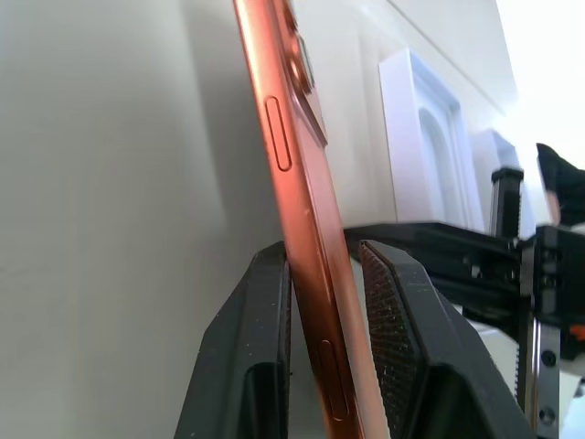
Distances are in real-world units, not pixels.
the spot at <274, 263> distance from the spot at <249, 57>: 0.05 m
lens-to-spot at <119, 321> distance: 0.09 m
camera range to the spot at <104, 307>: 0.09 m
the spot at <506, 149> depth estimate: 0.38 m
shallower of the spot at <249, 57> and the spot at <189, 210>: The spot at <249, 57>
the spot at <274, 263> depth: 0.08 m
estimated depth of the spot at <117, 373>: 0.09 m
